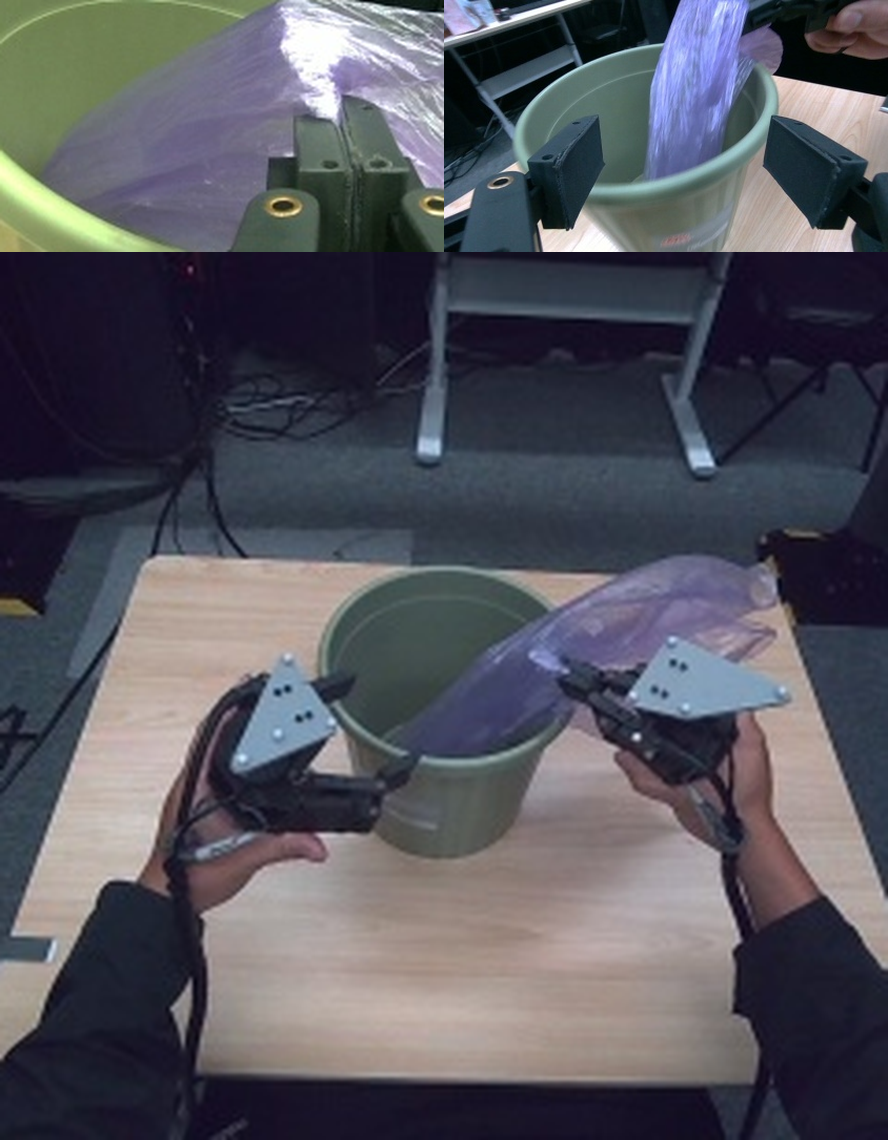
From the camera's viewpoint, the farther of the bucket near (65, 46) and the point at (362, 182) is the bucket near (65, 46).
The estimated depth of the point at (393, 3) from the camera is 142.6 centimeters.
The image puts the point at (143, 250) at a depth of 9.3 centimeters.
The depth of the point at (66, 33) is 23.8 centimeters.
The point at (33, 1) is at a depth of 21.3 centimeters.
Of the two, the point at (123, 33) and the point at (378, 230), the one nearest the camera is the point at (378, 230).
